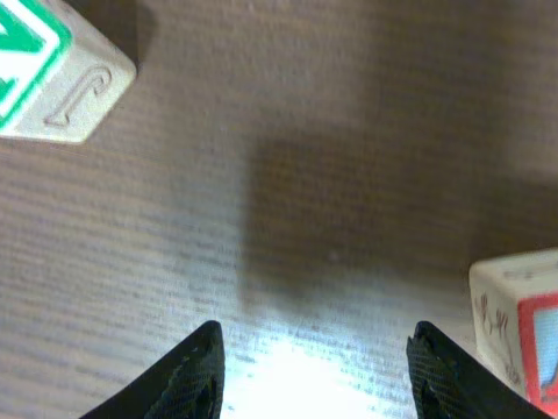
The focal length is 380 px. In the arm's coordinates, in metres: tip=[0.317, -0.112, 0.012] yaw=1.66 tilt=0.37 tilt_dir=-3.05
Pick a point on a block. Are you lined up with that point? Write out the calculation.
Block: pixel (35, 73)
Spot straight below the gripper: (310, 312)
Gap right in the picture ≈ -0.062 m
Gap up in the picture ≈ 0.064 m
Picture right, in the arm's axes = (cos(yaw), sin(yaw)) = (cos(1.66), sin(1.66)) = (-0.089, 0.996)
Picture up, in the arm's axes = (-sin(yaw), cos(yaw)) = (-0.996, -0.089)
Move = gap right · picture right + gap up · picture up = -0.062 · (-0.089, 0.996) + 0.064 · (-0.996, -0.089) = (-0.058, -0.067) m
Goal = tip + move = (0.317, -0.112) + (-0.058, -0.067) = (0.259, -0.179) m
Distance to move = √((-0.058)² + (-0.067)²) = 0.089 m
Lined up (within 0.02 m)? 0.089 ≥ 0.02, so no
